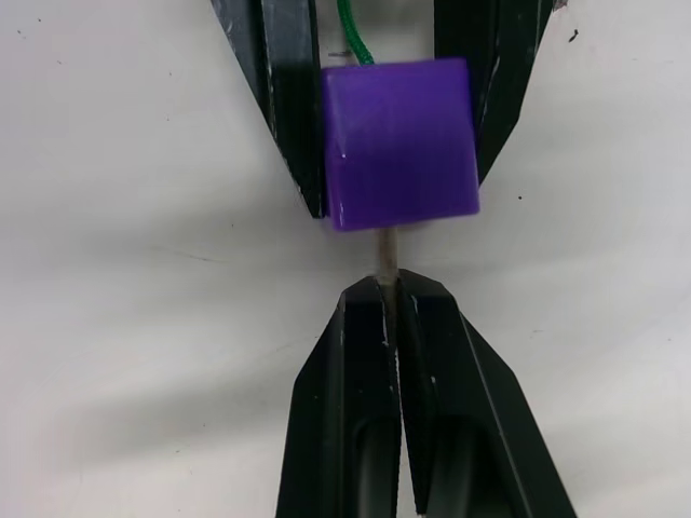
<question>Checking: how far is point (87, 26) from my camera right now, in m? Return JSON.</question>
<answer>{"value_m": 0.093}</answer>
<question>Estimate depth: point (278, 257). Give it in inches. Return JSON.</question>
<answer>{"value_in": 3.9}</answer>
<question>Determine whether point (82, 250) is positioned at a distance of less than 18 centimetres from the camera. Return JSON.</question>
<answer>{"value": true}</answer>
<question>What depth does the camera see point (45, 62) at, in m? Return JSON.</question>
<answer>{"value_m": 0.092}</answer>
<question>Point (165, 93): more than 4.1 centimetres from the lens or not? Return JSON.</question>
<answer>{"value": true}</answer>
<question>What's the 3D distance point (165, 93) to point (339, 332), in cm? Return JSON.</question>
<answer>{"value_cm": 6.8}</answer>
